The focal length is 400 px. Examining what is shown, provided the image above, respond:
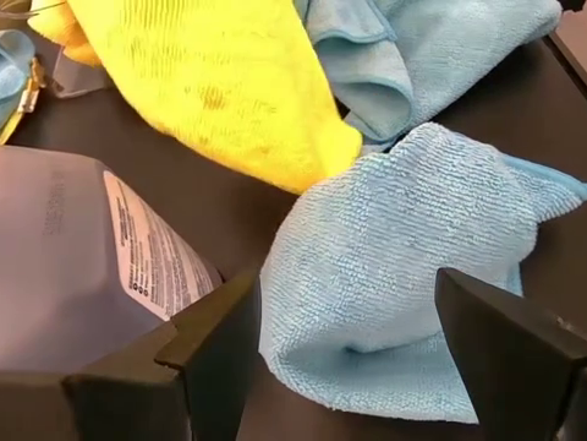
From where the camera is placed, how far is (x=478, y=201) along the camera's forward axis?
15.4cm

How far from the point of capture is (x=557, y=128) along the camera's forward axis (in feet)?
0.839

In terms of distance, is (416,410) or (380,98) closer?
(416,410)

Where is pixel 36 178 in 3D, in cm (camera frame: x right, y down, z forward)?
(-8.9, -1.5, 14.1)

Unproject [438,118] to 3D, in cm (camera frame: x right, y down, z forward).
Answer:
(10.4, -7.3, 28.0)

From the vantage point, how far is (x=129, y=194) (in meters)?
0.179

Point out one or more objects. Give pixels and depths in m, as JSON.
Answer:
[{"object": "crumpled teal towel", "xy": [395, 282], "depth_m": 0.158}]

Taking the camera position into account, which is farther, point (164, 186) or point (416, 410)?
point (164, 186)

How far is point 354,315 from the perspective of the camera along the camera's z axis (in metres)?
0.158

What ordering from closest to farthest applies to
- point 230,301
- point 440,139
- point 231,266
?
point 230,301, point 440,139, point 231,266

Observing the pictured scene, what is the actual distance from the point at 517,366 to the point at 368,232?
0.090m

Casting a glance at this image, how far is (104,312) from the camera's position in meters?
0.138

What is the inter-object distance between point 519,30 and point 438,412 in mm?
244

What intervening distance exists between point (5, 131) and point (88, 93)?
81 millimetres

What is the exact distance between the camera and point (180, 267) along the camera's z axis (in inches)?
7.84

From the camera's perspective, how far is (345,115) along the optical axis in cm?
29.7

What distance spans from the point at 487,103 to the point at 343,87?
0.105 m

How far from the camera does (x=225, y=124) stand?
0.635 ft
